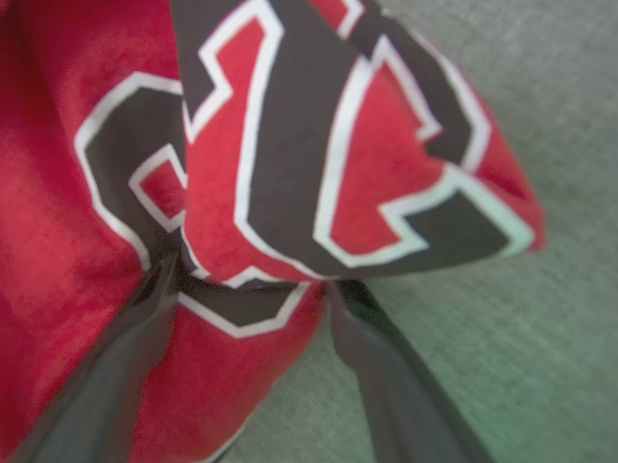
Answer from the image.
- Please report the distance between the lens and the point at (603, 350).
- Approximately 73 millimetres
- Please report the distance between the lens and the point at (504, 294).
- Approximately 75 millimetres
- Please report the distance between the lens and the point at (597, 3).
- Approximately 66 millimetres
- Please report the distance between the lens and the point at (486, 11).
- Approximately 69 millimetres
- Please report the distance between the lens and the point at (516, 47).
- Approximately 69 millimetres
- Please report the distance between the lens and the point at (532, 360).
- Approximately 76 millimetres
